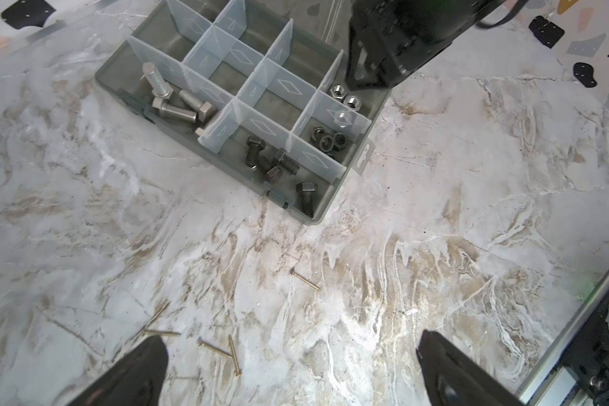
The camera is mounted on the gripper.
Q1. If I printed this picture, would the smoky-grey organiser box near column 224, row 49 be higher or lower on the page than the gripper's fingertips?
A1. higher

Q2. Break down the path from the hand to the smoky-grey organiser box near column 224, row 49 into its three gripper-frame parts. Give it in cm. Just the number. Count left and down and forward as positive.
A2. 9, -11, 32

